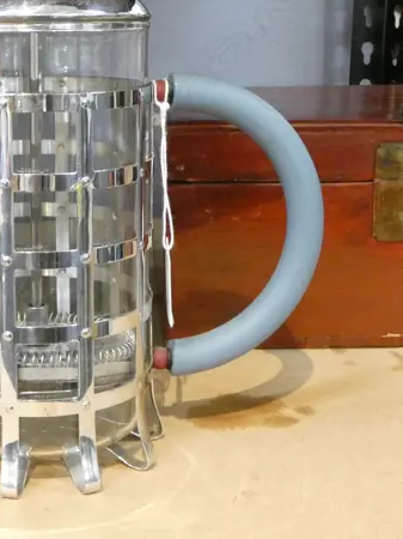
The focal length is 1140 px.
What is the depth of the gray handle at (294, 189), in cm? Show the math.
Opposite edges: (205, 77), (201, 372)
True size ≈ 12.9 cm
Size in the image = √((205 − 201)² + (372 − 77)²) = 295 px
Distance from the camera = focal length × true size ÷ size in the image = 1140 × 12.9 ÷ 295 = 49.9 cm
